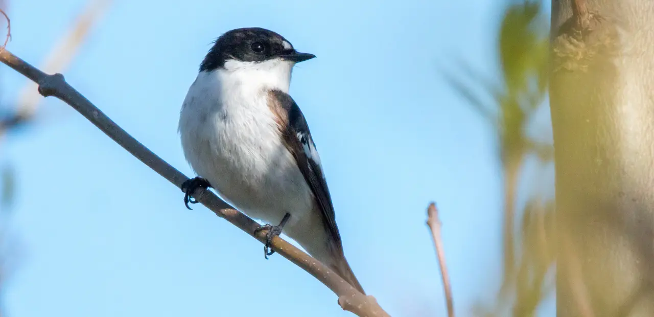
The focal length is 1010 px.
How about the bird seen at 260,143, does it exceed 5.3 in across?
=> no
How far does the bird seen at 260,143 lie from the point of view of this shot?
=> 38.5 cm
